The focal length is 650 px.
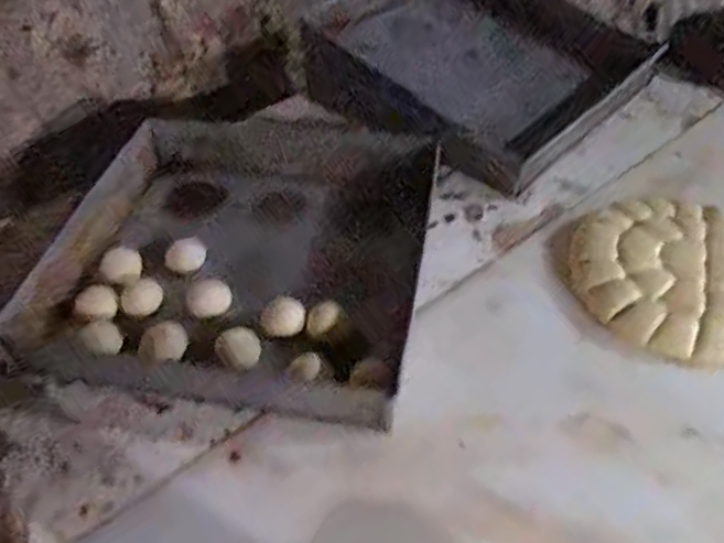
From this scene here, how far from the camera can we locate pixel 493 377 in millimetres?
669

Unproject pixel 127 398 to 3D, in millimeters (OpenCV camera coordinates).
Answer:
(-237, 128, 644)

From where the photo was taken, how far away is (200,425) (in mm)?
625

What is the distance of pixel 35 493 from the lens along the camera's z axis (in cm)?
57.7

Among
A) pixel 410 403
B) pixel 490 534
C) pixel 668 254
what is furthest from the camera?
pixel 668 254

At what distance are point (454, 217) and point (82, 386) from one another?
1.554ft

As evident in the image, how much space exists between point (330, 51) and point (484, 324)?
0.529 metres

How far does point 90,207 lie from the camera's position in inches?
31.40

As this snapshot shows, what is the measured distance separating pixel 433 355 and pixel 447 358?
0.015 m

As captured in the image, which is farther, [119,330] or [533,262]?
[533,262]

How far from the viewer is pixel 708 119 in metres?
0.991

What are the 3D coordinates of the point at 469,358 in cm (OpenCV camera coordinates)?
(11.2, 9.1, 68.1)

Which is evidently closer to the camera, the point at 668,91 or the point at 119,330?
the point at 119,330

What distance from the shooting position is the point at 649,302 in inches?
27.99

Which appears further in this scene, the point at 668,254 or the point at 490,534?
the point at 668,254

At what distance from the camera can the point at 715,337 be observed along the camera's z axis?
0.672 m

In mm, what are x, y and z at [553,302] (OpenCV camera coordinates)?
(210, 35, 725)

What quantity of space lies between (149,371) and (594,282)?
1.610ft

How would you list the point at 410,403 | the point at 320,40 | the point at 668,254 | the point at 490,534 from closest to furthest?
the point at 490,534, the point at 410,403, the point at 668,254, the point at 320,40

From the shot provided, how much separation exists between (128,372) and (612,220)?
1.914ft

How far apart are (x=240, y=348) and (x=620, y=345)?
39.5cm

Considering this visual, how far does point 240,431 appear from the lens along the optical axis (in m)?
0.622

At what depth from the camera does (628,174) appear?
89.3 cm
